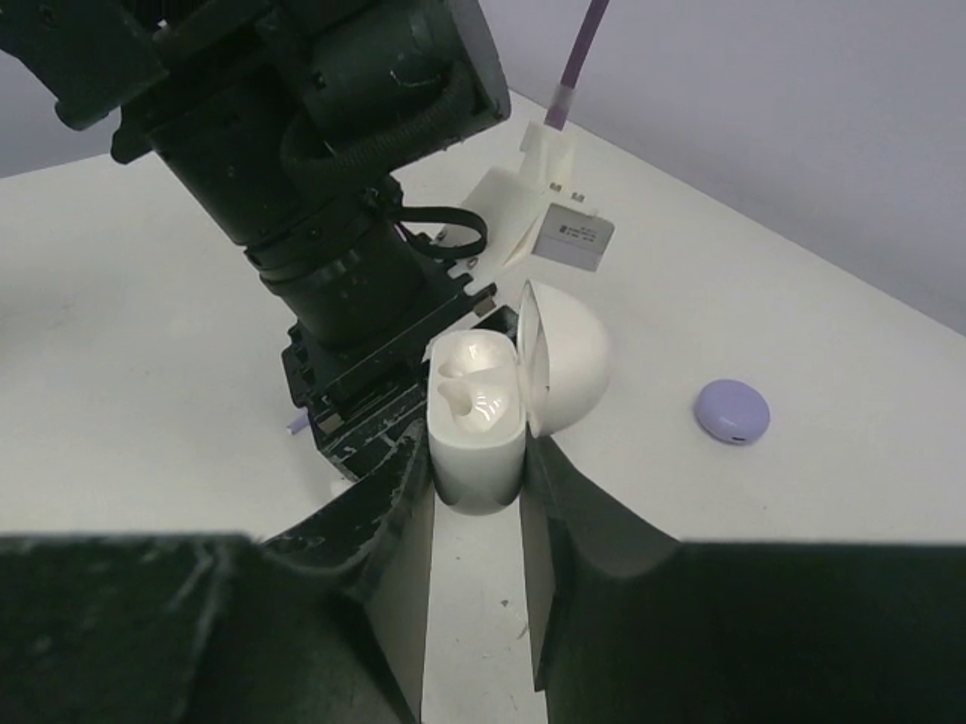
How distant is the white charging case located at (x=491, y=388) from the lilac earbud located at (x=732, y=411)? Report lengths in cm. A rough figure will do. Reply in plain English.

That's roughly 32 centimeters.

need width of the lilac earbud
Report lengths in cm. A rough figure will do. Reply in plain English.

About 5 centimeters.

Which is closer to the camera if you compare the white charging case and the lilac earbud? Reply in plain English.

That's the white charging case.

